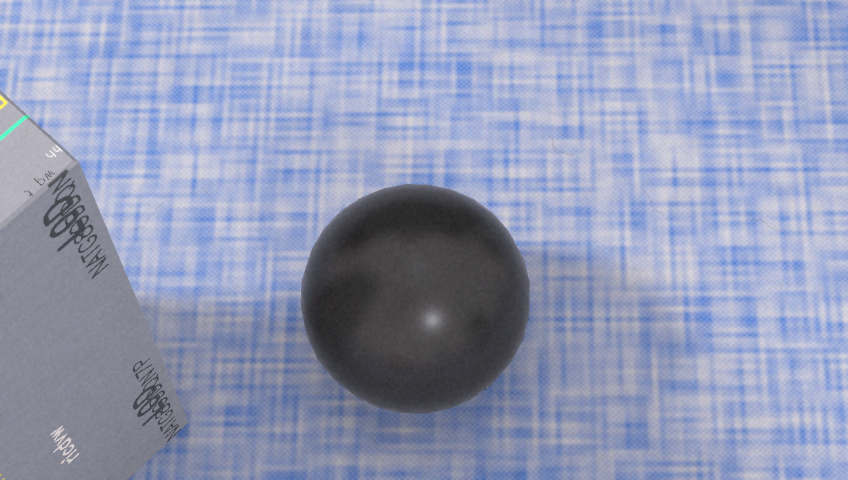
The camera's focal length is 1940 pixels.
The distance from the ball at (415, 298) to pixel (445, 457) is 7 cm.
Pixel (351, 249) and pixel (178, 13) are 15 cm apart.
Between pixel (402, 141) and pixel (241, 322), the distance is 8 cm.
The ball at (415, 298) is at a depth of 53 cm.
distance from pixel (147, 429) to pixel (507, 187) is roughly 14 cm
